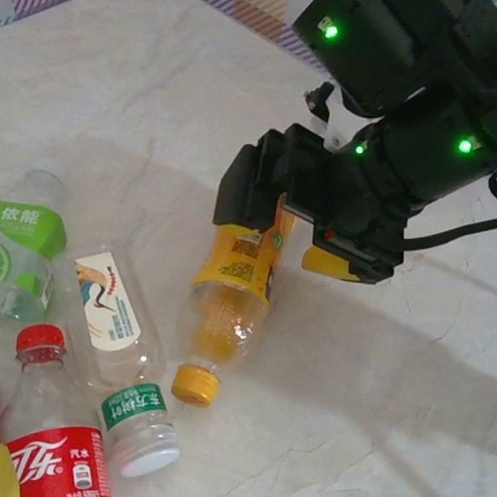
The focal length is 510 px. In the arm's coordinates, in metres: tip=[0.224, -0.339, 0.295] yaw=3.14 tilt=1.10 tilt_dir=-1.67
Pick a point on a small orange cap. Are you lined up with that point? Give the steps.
Small orange cap: at (193, 383)
Spot straight below the gripper: below the picture
Offset right in the picture ≈ -0.009 m
Offset up in the picture ≈ 0.119 m
Picture right, in the arm's axes = (cos(yaw), sin(yaw)) = (cos(3.14), sin(3.14)) = (-1.000, 0.002)
Picture up, in the arm's axes = (-sin(yaw), cos(yaw)) = (-0.002, -1.000)
Move = offset right × picture right + offset up × picture up = -0.009 × (-1.000, 0.002) + 0.119 × (-0.002, -1.000) = (0.009, -0.119) m
Target = tip + move = (0.224, -0.339) + (0.009, -0.119) = (0.233, -0.458) m
Distance to move = √(0.009² + (-0.119)²) = 0.119 m
Lined up (within 0.02 m)? 0.119 ≥ 0.02, so no
